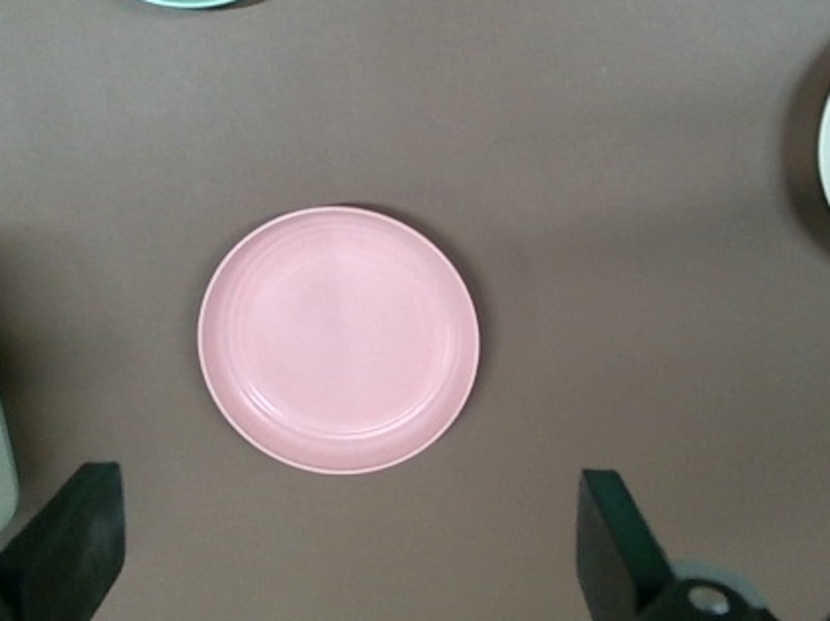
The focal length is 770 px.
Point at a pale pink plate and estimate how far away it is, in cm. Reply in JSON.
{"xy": [338, 338], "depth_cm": 55.9}
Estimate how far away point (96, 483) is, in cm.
14.0
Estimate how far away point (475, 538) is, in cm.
59.0
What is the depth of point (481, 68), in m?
0.526
